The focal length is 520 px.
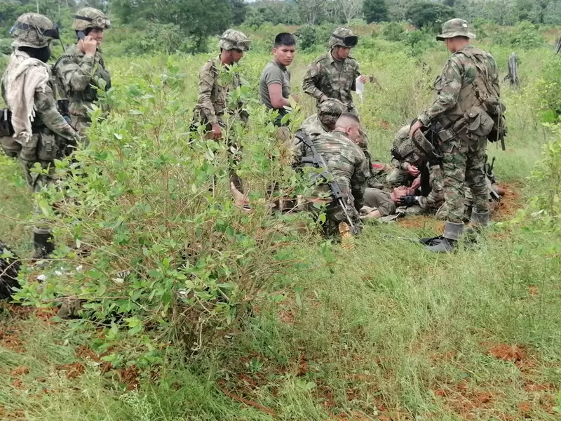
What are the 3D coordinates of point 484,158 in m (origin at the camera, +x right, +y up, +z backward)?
(1.71, 0.43, -4.36)

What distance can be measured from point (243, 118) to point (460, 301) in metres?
2.71

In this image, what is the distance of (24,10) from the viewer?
103 ft

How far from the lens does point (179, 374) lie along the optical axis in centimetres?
232

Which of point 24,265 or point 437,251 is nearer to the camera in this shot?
point 24,265

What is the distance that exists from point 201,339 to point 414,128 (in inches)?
107

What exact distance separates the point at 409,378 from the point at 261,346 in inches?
29.5

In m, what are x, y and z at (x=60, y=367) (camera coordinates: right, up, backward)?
(-1.12, -0.80, -2.64)

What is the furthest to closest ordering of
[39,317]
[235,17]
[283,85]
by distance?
[235,17] > [283,85] > [39,317]

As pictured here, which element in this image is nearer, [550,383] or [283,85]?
[550,383]

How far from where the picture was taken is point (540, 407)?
224 centimetres

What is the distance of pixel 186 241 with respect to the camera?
221cm

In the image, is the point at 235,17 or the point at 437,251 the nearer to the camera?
the point at 437,251

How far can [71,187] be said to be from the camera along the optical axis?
2.27m

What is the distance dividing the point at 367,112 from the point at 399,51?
1205 cm

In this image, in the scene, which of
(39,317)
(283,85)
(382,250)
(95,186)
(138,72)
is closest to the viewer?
(95,186)

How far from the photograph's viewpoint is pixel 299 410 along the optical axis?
2221 millimetres

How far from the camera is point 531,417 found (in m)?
2.19

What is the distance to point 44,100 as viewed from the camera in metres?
3.55

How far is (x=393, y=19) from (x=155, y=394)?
44.5 m

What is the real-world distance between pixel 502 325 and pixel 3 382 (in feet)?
8.31

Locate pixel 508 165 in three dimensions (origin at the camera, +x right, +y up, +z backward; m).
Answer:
(2.69, 0.53, -6.15)

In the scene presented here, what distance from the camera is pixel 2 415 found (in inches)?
89.3
